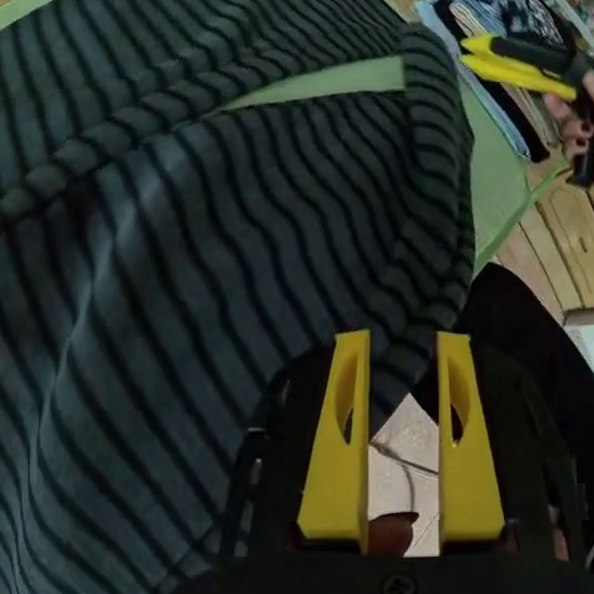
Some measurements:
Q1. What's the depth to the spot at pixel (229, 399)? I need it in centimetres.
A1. 19.3 cm

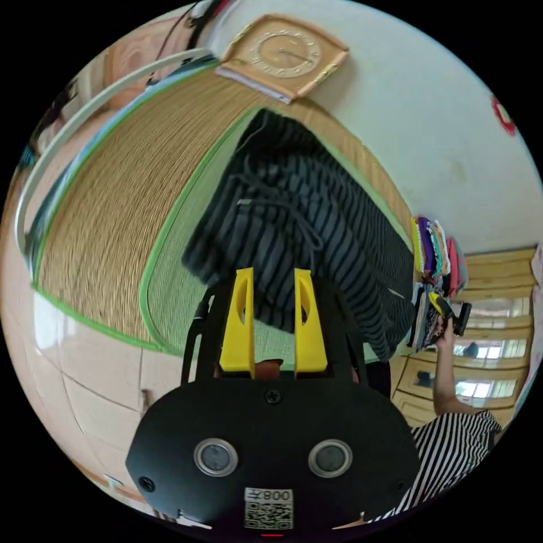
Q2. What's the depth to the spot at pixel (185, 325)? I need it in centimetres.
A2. 22.6 cm

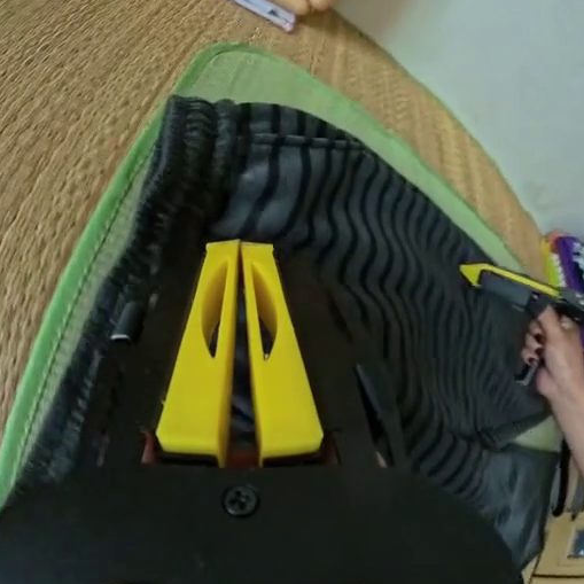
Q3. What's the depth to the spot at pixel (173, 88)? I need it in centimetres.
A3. 23.1 cm

